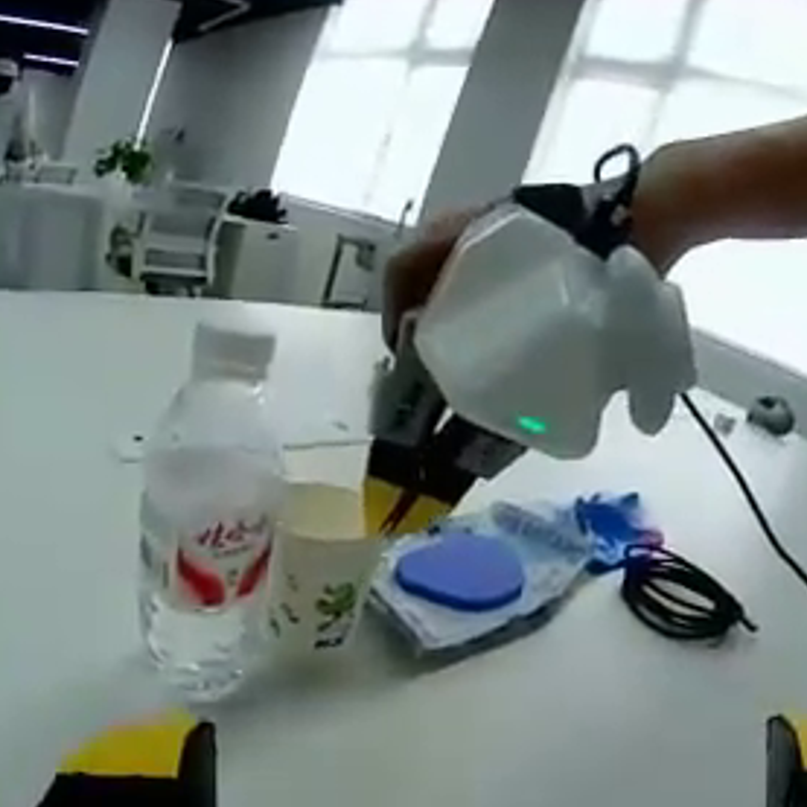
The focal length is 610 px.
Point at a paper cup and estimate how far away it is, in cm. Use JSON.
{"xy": [321, 566], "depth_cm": 27.6}
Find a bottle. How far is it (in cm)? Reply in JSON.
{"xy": [214, 455], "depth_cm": 21.4}
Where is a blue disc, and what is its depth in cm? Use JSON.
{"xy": [458, 572], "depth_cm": 42.7}
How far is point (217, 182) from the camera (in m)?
4.710
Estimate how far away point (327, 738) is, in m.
0.262
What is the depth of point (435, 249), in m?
0.251
